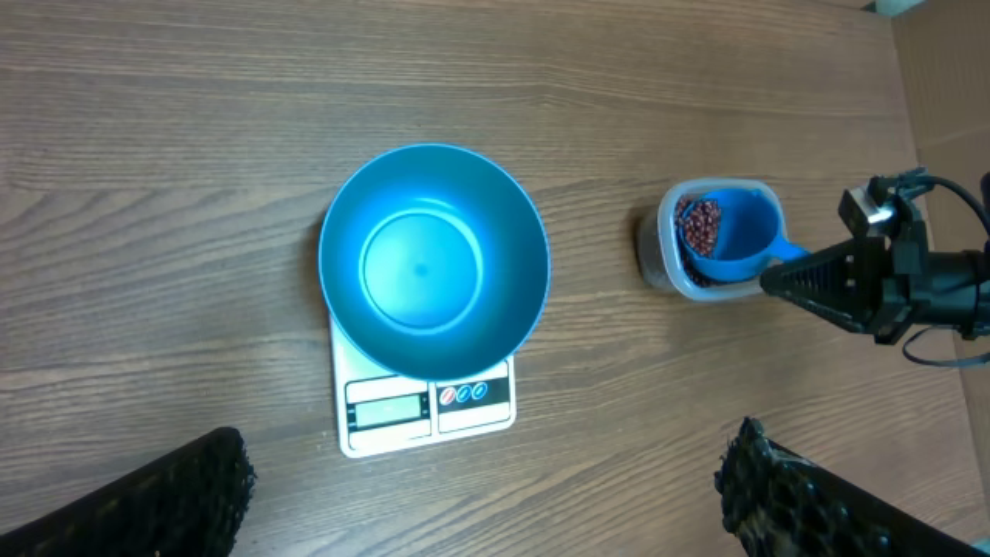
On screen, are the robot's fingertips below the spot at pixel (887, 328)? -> yes
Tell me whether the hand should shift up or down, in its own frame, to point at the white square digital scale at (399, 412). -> down
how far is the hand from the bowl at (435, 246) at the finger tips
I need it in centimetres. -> 33.4 cm
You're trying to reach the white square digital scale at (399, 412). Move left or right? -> left
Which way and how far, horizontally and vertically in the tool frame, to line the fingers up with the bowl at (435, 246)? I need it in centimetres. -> left 5.1 cm / down 8.8 cm
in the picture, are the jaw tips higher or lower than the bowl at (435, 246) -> lower
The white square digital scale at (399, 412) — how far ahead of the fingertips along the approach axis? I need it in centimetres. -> 25.0 cm
